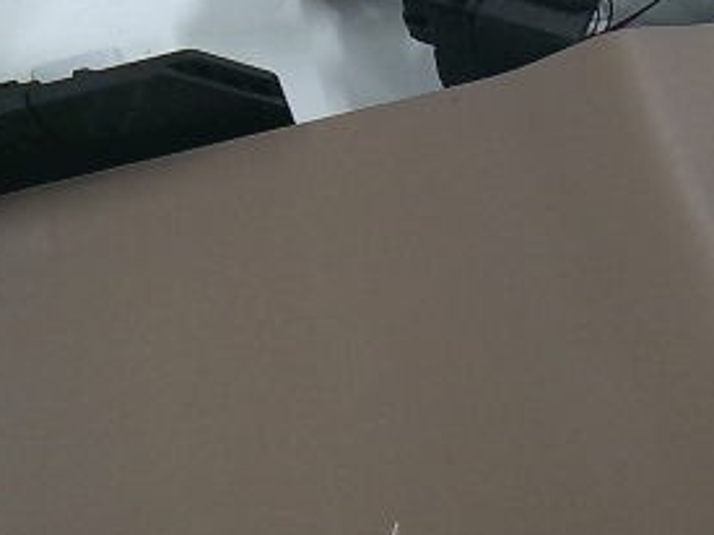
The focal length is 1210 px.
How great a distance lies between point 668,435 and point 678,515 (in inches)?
1.32

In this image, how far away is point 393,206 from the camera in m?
0.548

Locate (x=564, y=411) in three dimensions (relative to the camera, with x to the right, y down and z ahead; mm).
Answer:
(86, 60, 492)

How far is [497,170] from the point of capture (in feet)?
1.796

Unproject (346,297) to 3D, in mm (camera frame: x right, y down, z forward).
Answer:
(-4, 13, 532)

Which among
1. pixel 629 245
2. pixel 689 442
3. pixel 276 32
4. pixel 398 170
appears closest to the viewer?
pixel 689 442

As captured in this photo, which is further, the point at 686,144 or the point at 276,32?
the point at 276,32

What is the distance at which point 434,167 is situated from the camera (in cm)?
55.3

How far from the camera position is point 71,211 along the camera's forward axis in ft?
1.886

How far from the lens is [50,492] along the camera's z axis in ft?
1.688

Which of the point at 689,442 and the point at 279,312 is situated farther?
the point at 279,312

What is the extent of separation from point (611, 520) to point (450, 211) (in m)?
0.156

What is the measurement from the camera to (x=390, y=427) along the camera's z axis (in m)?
0.502

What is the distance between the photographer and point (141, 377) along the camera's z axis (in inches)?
20.91

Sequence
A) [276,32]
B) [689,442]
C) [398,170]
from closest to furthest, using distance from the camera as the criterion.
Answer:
[689,442] → [398,170] → [276,32]

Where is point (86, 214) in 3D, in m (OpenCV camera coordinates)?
(-0.125, -0.024, 0.573)

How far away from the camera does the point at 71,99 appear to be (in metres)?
0.546

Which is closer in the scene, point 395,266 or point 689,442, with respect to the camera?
point 689,442

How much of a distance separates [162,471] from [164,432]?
17mm

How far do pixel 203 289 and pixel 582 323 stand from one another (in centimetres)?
16.9

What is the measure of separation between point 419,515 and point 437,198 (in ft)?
0.479

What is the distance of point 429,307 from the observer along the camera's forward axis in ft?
1.717

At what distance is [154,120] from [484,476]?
0.224 meters
